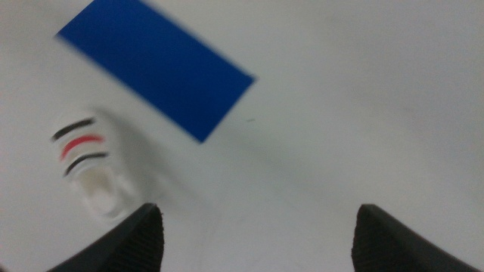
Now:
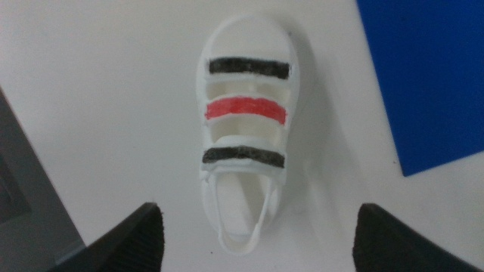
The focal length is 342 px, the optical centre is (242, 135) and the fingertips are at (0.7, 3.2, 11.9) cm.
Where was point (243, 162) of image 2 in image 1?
[81, 163]
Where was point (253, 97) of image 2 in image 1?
[79, 137]
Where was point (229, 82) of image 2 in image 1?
[66, 138]
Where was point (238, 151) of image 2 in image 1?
[77, 160]
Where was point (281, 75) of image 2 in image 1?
[89, 123]
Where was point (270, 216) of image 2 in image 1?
[129, 195]
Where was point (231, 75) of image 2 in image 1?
[66, 135]
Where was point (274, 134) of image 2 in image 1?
[97, 146]
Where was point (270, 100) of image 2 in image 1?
[88, 134]
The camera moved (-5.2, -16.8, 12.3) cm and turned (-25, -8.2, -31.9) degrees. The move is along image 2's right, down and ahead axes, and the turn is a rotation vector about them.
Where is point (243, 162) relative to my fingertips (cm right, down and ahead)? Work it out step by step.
Same point in image 1: (81, 163)
Lens distortion: small
Without the rotation = (81, 163) rotated by (25, 8.2, 31.9) degrees = (174, -66)
Shift in y = -66 - 162 = -228 px
Pixels from centre = -66 - 135 = -201 px
Depth = (focal length × move down - pixels from centre × move ahead) / shift = (342 × (-16.8) - (-201) × 12.3) / (-228) = (-5745.6 - (-2472.3)) / (-228) = -3273.3 / (-228) = 14.4 cm
Right of the camera = (x - centre x) × depth / focal length = (243 - 242) × 14.4 / 342 = 0.0 cm
Down from the camera = (y - centre y) × depth / focal length = (162 - 135) × 14.4 / 342 = 1.1 cm
Offset = (right, down, depth) - fingertips = (0.0, 1.1, 14.4) - (0.7, 3.2, 11.9) = (-0.7, -2.1, 2.5) cm
Is that point where the fingertips would close? no
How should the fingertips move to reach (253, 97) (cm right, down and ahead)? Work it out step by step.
Same point in image 1: (79, 137)
Lens distortion: small
Without the rotation = (79, 137) rotated by (25, 8.2, 31.9) degrees = (183, -96)
Shift in y = -96 - 97 = -193 px
Pixels from centre = -96 - 135 = -231 px
Depth = (focal length × move down - pixels from centre × move ahead) / shift = (342 × (-16.8) - (-231) × 12.3) / (-193) = (-5745.6 - (-2841.3)) / (-193) = -2904.3 / (-193) = 15.0 cm
Right of the camera = (x - centre x) × depth / focal length = (253 - 242) × 15.0 / 342 = 0.5 cm
Down from the camera = (y - centre y) × depth / focal length = (97 - 135) × 15.0 / 342 = -1.7 cm
Offset = (right, down, depth) - fingertips = (0.5, -1.7, 15.0) - (0.7, 3.2, 11.9) = (-0.2, -4.9, 3.1) cm
Is that point where the fingertips would close? no
